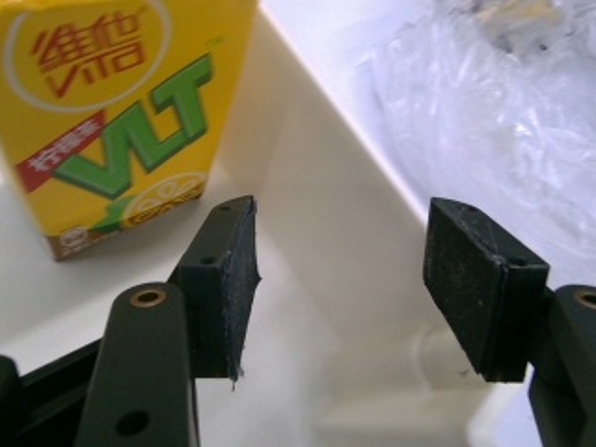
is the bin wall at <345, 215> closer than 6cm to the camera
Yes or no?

no

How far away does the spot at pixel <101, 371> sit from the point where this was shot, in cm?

5.5cm

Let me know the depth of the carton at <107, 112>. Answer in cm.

10.0cm

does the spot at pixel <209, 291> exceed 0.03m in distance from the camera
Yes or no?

yes

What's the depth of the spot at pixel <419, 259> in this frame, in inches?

4.6in

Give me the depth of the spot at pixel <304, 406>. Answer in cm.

15.7cm

